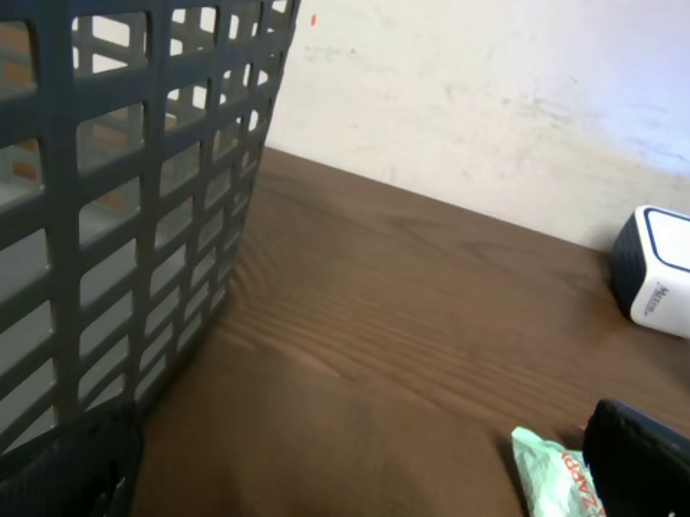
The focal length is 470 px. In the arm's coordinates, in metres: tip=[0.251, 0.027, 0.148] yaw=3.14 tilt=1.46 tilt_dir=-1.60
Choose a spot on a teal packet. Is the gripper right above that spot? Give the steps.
Teal packet: pixel (557, 481)
Going straight down, the gripper lands: below the picture
Gap right in the picture ≈ 0.150 m
Gap up in the picture ≈ 0.090 m
Picture right, in the arm's axes = (cos(yaw), sin(yaw)) = (cos(3.14), sin(3.14)) = (-1.000, 0.002)
Picture up, in the arm's axes = (-sin(yaw), cos(yaw)) = (-0.002, -1.000)
Move = gap right × picture right + gap up × picture up = 0.150 × (-1.000, 0.002) + 0.090 × (-0.002, -1.000) = (-0.150, -0.090) m
New position = tip + move = (0.251, 0.027) + (-0.150, -0.090) = (0.101, -0.063) m
Length of the move = √((-0.150)² + (-0.090)²) = 0.175 m
Lined up (within 0.02 m)? 0.175 ≥ 0.02, so no
